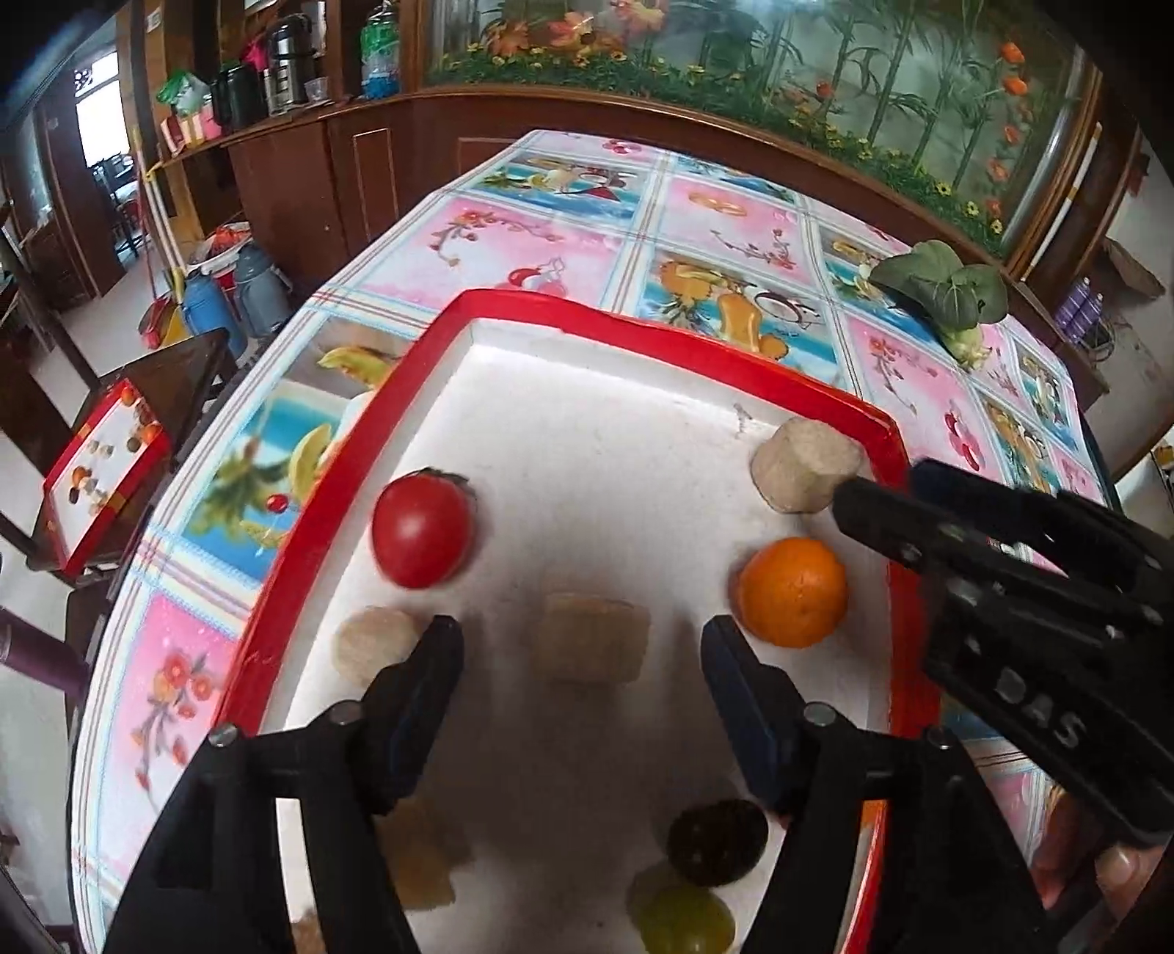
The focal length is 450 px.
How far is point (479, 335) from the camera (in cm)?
18.2
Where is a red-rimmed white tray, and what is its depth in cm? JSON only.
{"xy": [605, 439], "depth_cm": 16.9}
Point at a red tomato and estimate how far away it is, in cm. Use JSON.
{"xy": [422, 521], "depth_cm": 11.7}
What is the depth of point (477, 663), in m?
0.123
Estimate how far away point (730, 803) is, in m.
0.095
